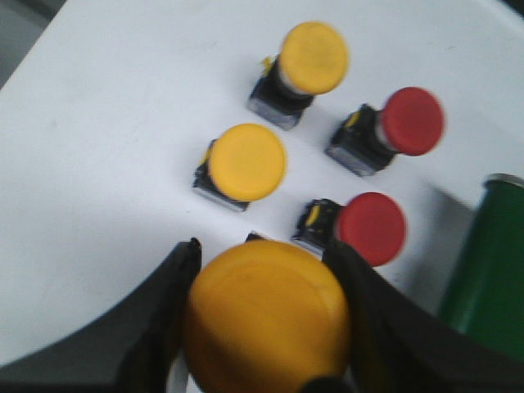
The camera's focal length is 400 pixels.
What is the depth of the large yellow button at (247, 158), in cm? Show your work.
Actual size ≈ 3.7 cm
Endpoints: (247, 124), (247, 201)
Apparent size = 201 - 124 = 77 px
Distance from the camera = focal length * actual size / apparent size = 400 * 3.7 / 77 = 19.2 cm
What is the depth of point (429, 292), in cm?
28.9
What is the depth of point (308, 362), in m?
0.089
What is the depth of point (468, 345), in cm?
7.1
